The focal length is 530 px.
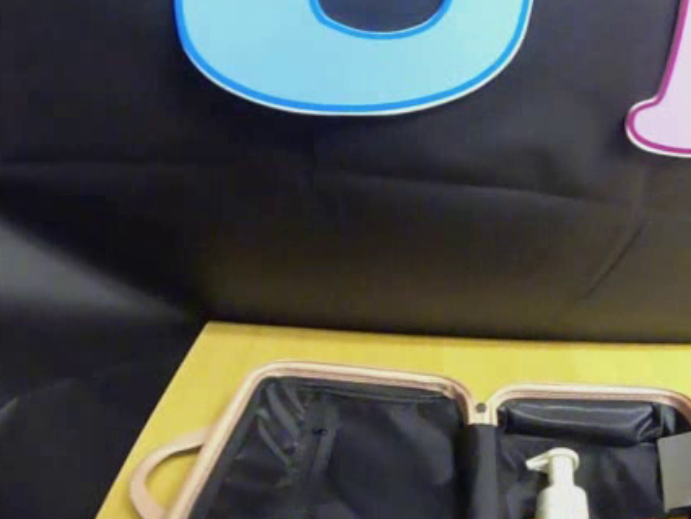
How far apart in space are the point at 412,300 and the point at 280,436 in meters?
0.24

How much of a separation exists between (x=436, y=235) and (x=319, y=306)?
19.0 centimetres

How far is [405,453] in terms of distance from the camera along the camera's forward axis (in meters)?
0.44

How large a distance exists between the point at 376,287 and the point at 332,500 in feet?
0.92

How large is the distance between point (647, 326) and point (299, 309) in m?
0.45

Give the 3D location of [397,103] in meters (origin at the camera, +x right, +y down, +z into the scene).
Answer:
(0.038, -0.144, 0.412)

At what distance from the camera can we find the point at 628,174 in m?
0.45

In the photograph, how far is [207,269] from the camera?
0.59 meters

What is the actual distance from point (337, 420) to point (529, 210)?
29.4 centimetres

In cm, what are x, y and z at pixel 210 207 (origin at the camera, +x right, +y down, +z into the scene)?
(-13.6, -6.0, 51.4)

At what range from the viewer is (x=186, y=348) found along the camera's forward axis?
27.22 inches

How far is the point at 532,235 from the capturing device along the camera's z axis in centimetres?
50.8

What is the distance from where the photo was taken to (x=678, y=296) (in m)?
0.56

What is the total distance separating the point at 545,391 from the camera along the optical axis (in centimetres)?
47.8

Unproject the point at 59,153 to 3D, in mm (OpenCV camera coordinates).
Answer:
(-291, -123, 465)

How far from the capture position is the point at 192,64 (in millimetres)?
403

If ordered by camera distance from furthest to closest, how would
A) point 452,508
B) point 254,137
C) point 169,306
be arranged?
point 169,306, point 254,137, point 452,508

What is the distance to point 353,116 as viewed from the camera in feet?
1.40

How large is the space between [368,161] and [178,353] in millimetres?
411

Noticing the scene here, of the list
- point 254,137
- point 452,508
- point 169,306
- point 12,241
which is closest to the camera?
point 452,508

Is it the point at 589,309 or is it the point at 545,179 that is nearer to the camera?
the point at 545,179

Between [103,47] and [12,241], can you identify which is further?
[12,241]

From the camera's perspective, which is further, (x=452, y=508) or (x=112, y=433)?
(x=112, y=433)
